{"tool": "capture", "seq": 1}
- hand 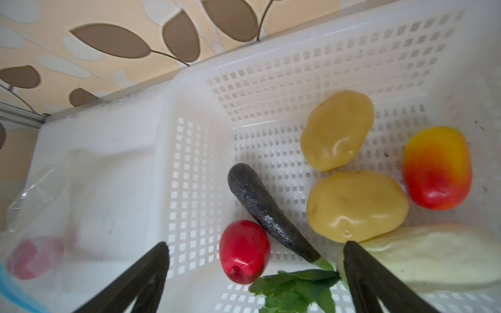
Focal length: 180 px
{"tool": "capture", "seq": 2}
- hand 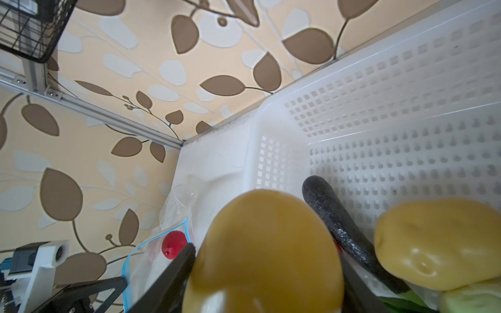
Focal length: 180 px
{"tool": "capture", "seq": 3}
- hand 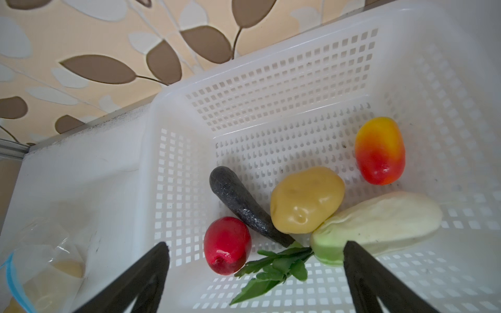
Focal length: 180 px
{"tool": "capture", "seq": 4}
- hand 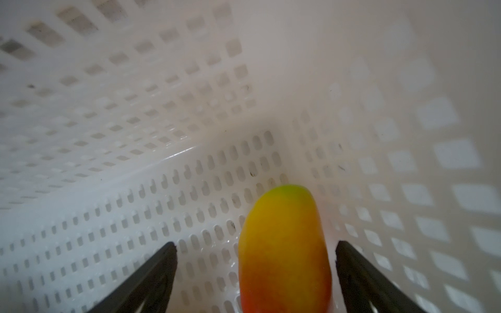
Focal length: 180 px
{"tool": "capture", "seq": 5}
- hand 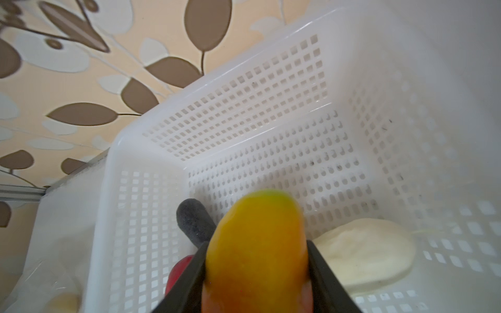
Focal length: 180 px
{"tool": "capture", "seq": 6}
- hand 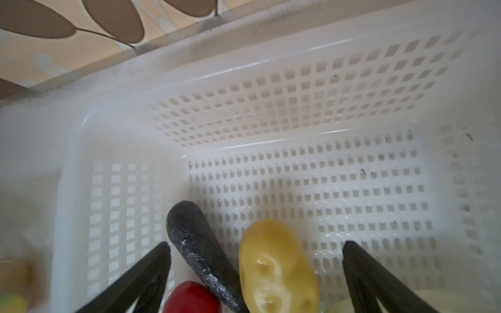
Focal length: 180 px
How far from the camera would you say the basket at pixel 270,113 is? 6.6 inches
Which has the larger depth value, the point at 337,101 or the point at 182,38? the point at 182,38
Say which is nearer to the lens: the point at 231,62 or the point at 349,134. the point at 231,62
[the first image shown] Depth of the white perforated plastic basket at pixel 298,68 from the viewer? 7.8 inches
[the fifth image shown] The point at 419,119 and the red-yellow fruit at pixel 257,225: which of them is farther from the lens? the point at 419,119
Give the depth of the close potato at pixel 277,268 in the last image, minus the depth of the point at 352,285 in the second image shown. 3.1 inches
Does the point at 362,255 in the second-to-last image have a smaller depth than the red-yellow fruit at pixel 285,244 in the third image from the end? no
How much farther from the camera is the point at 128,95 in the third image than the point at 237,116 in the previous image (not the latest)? 7.2 inches
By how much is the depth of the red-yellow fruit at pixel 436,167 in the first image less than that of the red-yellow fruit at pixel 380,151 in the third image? 1.4 inches
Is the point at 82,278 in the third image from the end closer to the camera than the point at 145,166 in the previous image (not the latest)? yes
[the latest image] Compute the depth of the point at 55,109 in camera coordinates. 12.5 inches
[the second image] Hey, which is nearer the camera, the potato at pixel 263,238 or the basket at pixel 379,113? the potato
